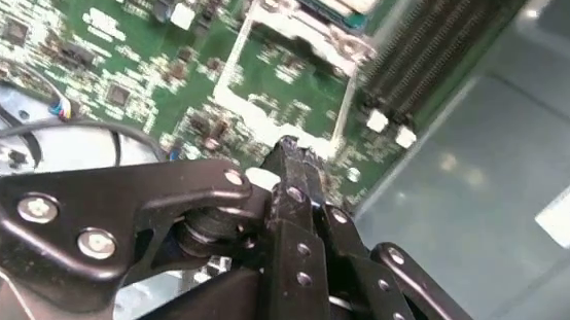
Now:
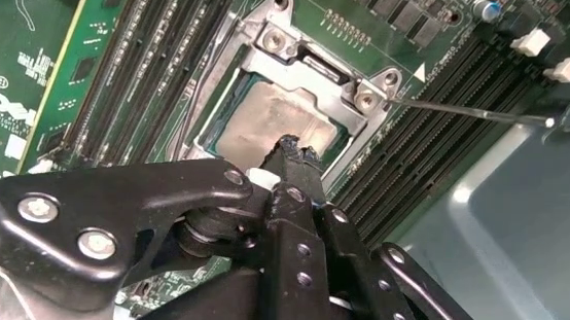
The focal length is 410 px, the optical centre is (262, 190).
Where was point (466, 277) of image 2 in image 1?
[544, 72]
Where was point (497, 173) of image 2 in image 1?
out of view
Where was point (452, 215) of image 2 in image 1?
[521, 34]
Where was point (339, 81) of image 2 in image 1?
out of view
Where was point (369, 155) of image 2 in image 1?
out of view
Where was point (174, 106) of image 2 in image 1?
out of view
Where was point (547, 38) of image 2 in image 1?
out of view
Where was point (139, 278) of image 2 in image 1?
on the gripper
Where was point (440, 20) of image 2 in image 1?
out of view
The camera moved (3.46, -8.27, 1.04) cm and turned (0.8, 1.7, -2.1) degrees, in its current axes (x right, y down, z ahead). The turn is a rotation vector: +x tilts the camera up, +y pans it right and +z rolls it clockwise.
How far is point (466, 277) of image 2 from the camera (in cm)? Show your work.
In image 1: (544, 72)
Lens distortion: small
With the camera's turn undone = (544, 72) rotated by (-0.8, -1.7, 2.1) degrees = (529, 90)
Shift in y = 90 - 277 = -187 px
Pixels from centre = 90 - 190 = -100 px
Depth = (focal length * move down - pixels from centre * move ahead) / shift = (410 * (-8.27) - (-100) * 1.04) / (-187) = (-3390.7 - (-104)) / (-187) = -3286.7 / (-187) = 17.6 cm
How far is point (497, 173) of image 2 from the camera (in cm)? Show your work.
In image 1: out of view, so can't triangulate
Depth: about 18.9 cm
